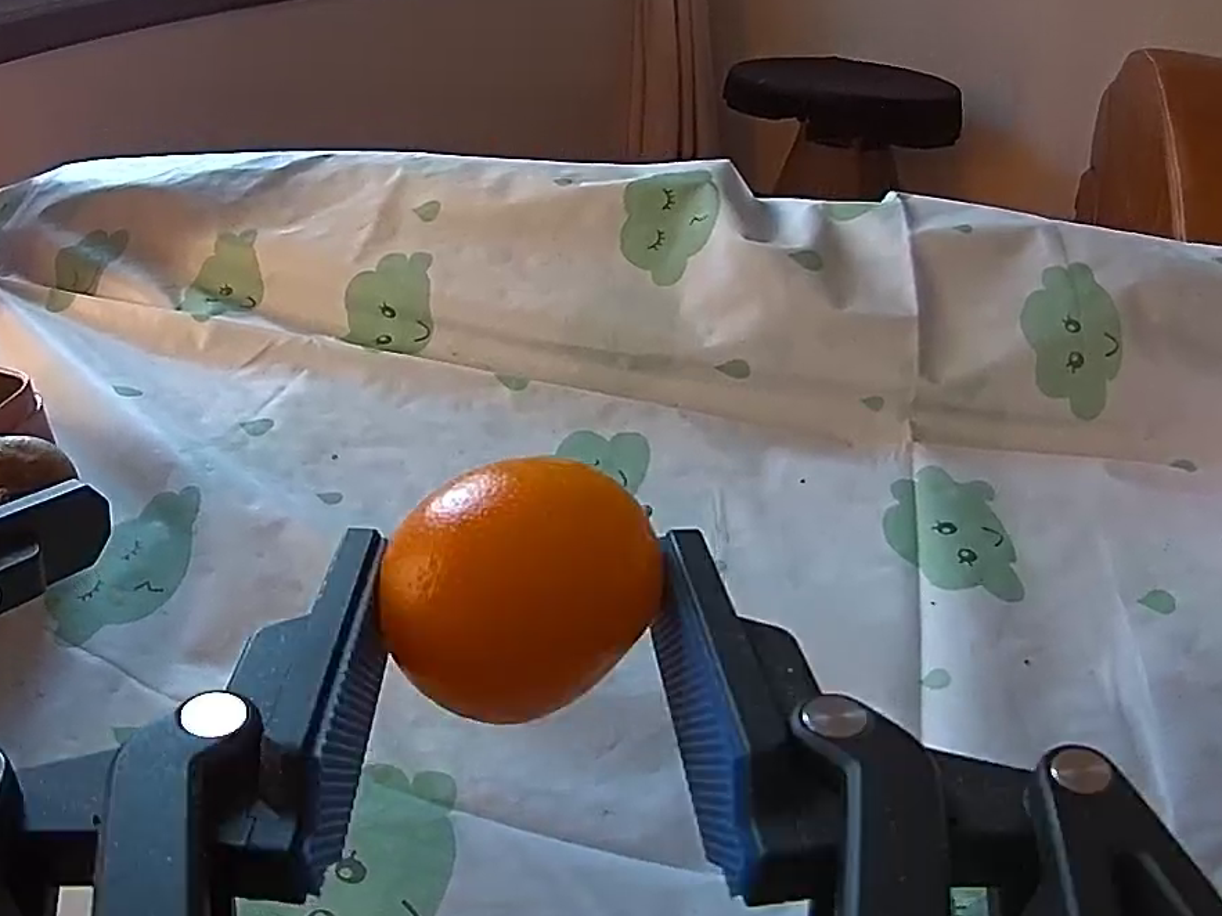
breadth of the orange ... 0.037m
